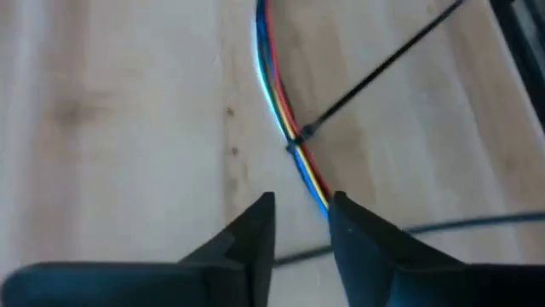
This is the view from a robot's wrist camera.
How far is the dark ziptie at pixel (300, 136) from where the picture was taken in centimetres?
=> ~17.2 centimeters
How far is the spot at pixel (122, 137) from where the picture was taken in centimetres?
=> ~16.4 centimeters
How far is the spot at pixel (481, 251) from where the picture was taken in centimetres?
=> ~17.1 centimeters
How far is the spot at pixel (220, 26) from where the picture was taken in centimetres?
=> ~19.4 centimeters
How far is the spot at pixel (83, 223) from where the picture was taken in centimetres?
=> ~14.9 centimeters
